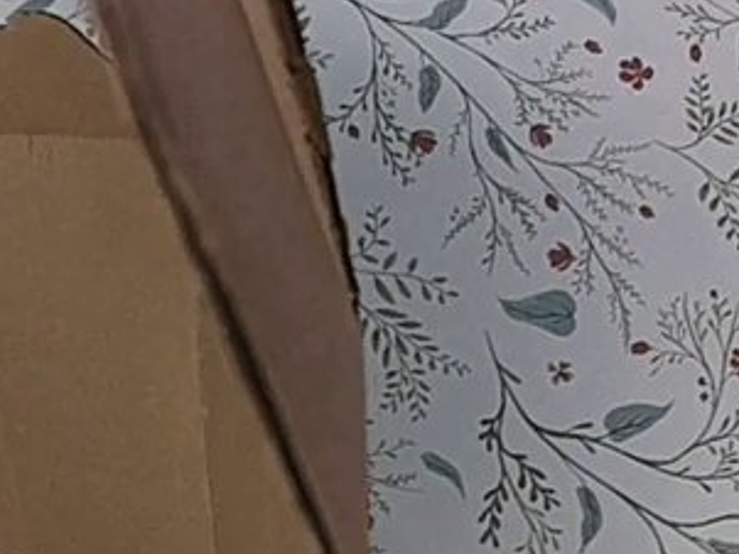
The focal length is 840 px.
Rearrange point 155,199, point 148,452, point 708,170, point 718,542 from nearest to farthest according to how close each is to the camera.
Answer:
point 155,199, point 148,452, point 718,542, point 708,170

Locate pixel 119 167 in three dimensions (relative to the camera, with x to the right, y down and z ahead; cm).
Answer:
(-6.8, -3.0, 22.1)

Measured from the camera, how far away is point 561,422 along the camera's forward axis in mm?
340

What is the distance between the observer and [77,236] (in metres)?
0.23

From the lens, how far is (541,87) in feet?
1.22

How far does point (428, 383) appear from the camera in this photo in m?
0.34

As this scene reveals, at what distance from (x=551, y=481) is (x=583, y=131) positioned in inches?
6.13

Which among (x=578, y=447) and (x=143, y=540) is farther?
(x=578, y=447)

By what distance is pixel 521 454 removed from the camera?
33.7 centimetres

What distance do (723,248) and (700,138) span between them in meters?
0.05

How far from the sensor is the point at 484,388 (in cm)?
34.2

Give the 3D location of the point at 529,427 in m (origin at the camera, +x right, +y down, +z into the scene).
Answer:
(0.066, 0.062, 0.339)

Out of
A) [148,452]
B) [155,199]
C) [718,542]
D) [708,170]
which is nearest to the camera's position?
[155,199]

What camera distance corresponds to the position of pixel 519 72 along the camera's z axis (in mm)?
372

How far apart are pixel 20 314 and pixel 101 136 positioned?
0.233 feet

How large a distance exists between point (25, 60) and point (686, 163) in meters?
0.29

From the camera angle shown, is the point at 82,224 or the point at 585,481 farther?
the point at 585,481

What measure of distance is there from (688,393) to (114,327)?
0.24 m

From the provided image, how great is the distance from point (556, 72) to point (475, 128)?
1.95 inches

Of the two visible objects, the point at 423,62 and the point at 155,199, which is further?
the point at 423,62

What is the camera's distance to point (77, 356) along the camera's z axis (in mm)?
248

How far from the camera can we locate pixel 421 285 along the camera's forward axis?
13.76 inches

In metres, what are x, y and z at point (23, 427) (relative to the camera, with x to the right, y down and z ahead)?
(-0.119, 0.052, 0.268)
